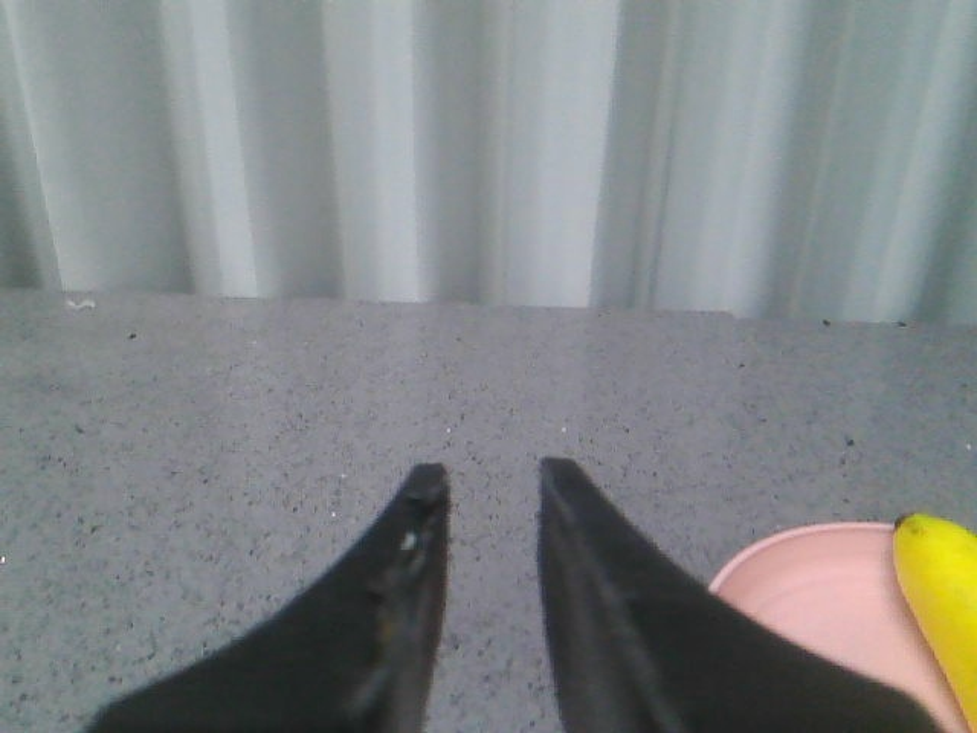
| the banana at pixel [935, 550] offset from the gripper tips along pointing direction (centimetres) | 16.2 |
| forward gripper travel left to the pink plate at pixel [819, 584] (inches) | 7.2 |
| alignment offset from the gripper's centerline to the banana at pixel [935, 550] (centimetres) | right by 18.6; down by 12.0 |
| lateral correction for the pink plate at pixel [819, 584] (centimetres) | right by 15.2 |
